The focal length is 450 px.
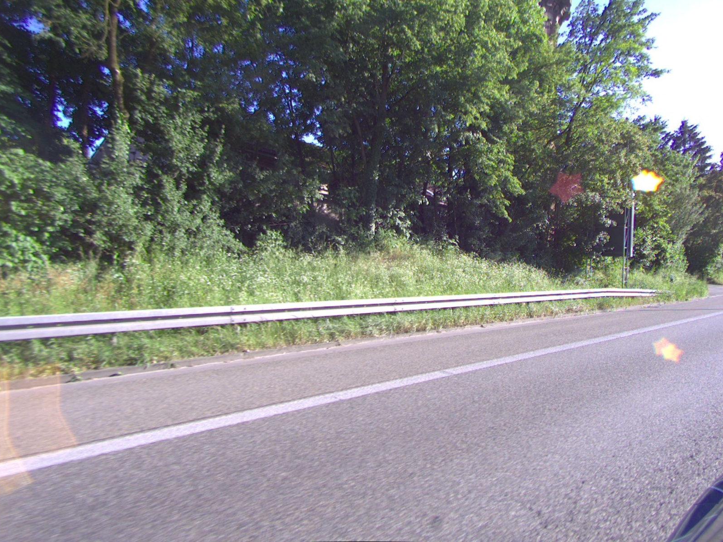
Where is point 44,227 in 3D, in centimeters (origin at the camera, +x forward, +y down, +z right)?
(939, -87, -661)

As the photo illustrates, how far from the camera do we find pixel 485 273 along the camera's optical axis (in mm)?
17336

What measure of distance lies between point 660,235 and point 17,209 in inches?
1458

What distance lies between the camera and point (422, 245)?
18.6 meters

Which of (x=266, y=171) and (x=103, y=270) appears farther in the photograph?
(x=266, y=171)

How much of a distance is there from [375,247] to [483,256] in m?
6.31

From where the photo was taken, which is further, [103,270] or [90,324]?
[103,270]

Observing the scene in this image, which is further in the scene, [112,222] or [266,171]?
[266,171]

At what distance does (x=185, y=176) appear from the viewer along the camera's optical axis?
1201cm

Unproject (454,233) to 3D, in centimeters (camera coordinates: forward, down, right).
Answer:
(1928, -154, 401)

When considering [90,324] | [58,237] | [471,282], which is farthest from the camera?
[471,282]

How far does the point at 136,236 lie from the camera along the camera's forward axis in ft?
34.2

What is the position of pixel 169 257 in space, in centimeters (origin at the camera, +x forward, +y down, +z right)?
(1109, -33, -473)

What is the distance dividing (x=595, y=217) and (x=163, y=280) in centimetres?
2074

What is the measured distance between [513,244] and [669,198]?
49.5 feet

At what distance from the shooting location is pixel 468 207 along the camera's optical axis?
19097 millimetres

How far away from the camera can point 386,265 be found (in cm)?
1482

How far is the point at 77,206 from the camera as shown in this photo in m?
10.7

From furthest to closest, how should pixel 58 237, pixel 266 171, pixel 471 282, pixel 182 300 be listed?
pixel 471 282 → pixel 266 171 → pixel 58 237 → pixel 182 300

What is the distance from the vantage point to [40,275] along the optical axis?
9306 millimetres

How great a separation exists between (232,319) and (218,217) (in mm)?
6624

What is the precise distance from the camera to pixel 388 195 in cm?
1701

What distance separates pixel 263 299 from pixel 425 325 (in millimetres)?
3977
